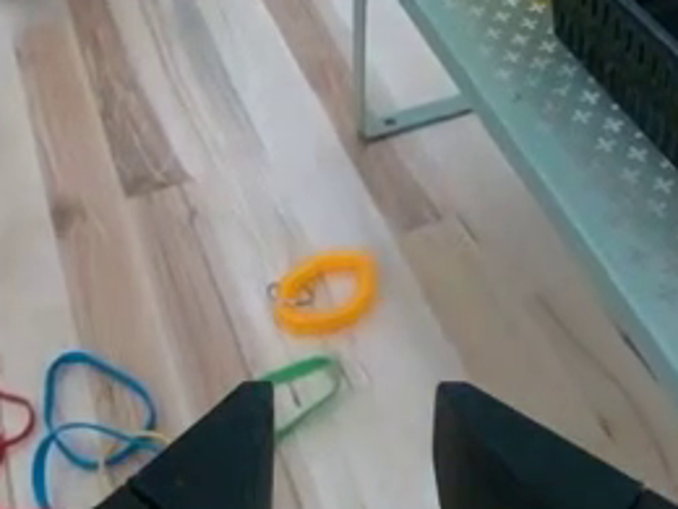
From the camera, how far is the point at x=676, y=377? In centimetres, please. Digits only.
25.6
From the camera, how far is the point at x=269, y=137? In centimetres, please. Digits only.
51.5
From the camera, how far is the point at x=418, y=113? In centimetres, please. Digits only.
52.0
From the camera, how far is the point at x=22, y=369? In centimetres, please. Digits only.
41.8
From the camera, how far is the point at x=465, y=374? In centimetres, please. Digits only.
41.2
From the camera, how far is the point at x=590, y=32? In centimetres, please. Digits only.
31.4
